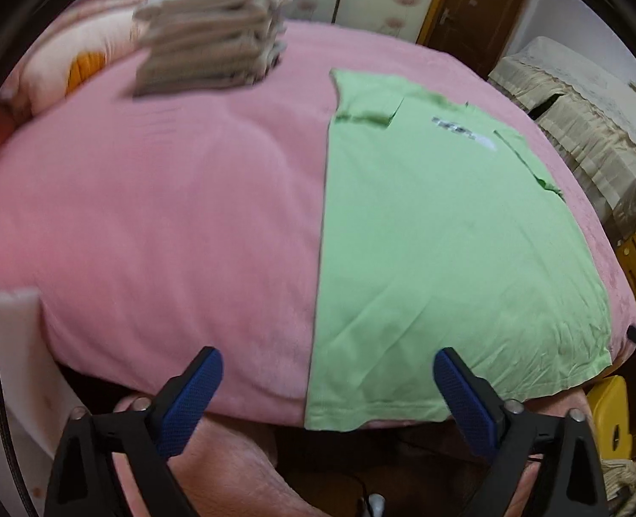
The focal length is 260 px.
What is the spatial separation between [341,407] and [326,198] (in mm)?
185

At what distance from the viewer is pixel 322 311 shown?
181 millimetres

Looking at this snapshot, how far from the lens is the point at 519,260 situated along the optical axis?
0.253 metres

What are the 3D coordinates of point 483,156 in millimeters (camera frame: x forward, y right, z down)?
(365, 284, -183)

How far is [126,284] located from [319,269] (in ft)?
0.543

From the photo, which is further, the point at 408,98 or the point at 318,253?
the point at 408,98

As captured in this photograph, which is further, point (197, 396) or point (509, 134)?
point (509, 134)

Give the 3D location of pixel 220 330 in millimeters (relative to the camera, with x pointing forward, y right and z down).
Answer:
(170, -68, 49)

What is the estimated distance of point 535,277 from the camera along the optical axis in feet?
0.807

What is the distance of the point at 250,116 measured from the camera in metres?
0.336

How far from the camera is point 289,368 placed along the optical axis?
0.169 metres

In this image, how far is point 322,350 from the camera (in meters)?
0.173

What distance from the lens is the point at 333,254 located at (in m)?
0.211

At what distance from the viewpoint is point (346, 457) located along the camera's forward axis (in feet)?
1.659

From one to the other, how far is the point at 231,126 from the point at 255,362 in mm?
303

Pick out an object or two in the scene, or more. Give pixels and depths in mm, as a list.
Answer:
- green T-shirt [433,244]: 236 mm

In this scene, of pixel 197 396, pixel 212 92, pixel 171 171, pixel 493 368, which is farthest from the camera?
pixel 212 92

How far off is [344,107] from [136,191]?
31.5 centimetres
